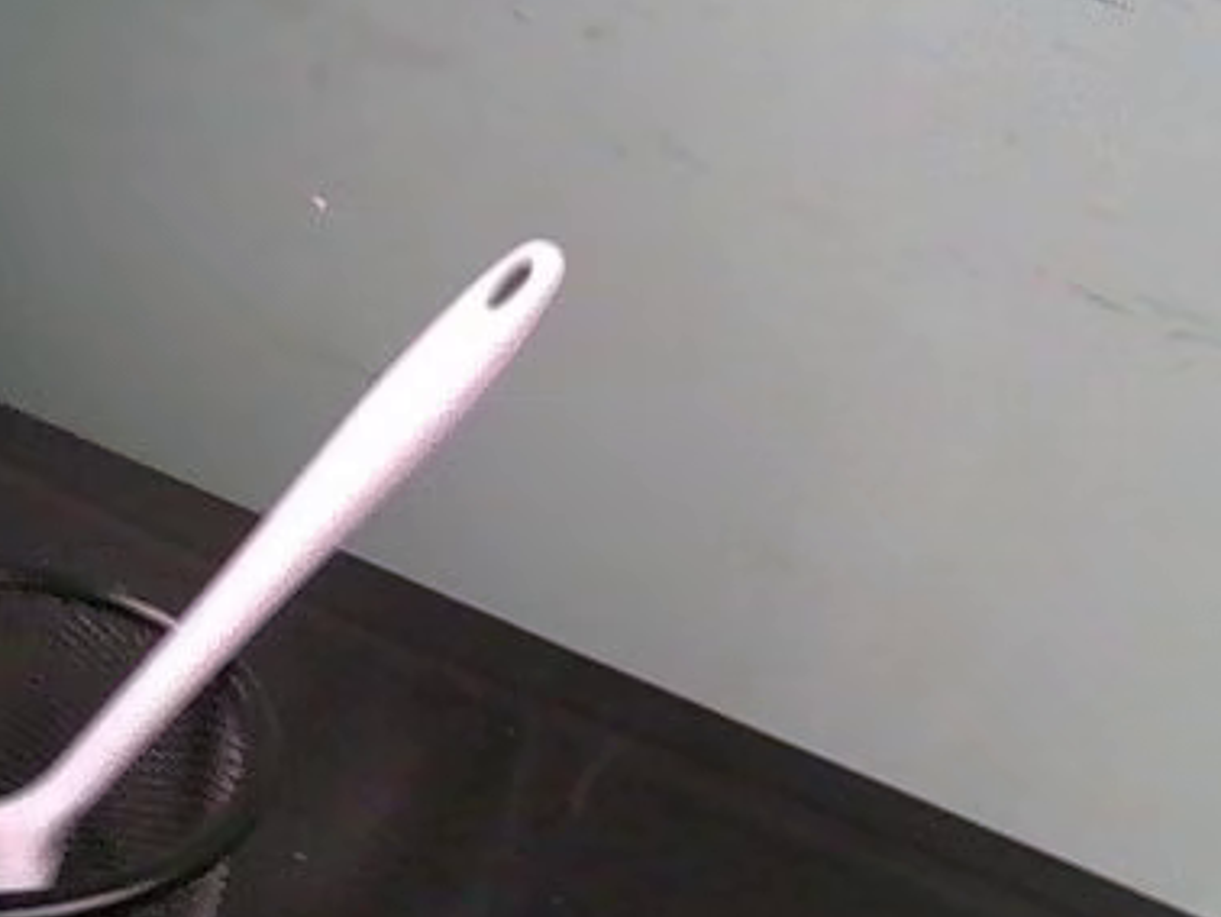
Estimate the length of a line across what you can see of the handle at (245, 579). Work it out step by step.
Actual size ≈ 13.3 cm
Edges: (41, 792), (560, 252)
Size in the image = √((560 − 41)² + (792 − 252)²) = 749 px
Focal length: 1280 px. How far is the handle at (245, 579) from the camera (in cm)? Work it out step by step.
Distance = focal length × actual size ÷ size in the image = 1280 × 13.3 ÷ 749 = 22.7 cm
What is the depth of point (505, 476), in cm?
78.7
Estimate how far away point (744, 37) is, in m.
0.655
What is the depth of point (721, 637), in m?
0.785
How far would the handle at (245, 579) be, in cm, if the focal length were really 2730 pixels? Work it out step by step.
Distance = focal length × actual size ÷ size in the image = 2730 × 13.3 ÷ 749 = 48.5 cm
